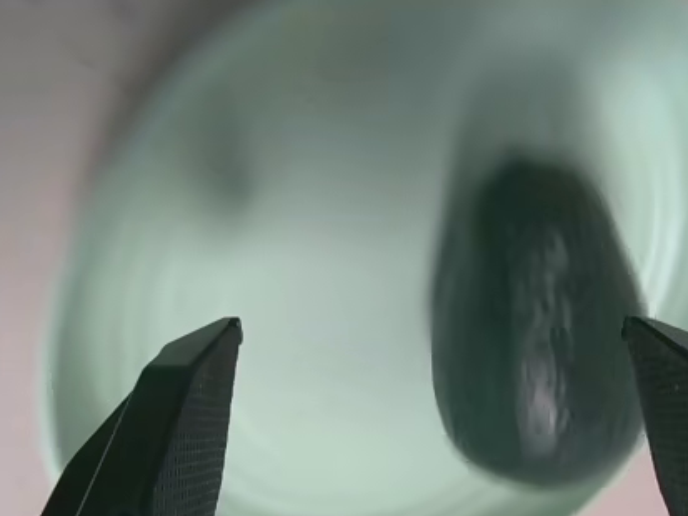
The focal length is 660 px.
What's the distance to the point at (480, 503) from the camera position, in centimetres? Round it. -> Close to 21 centimetres.
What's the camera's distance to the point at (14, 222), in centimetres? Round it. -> Maybe 13 centimetres.
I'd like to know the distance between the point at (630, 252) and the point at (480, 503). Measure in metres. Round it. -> I get 0.09 metres.
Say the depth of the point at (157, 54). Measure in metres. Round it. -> 0.13 metres from the camera.
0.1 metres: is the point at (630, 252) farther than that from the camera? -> yes
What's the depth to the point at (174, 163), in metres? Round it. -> Roughly 0.13 metres from the viewpoint.
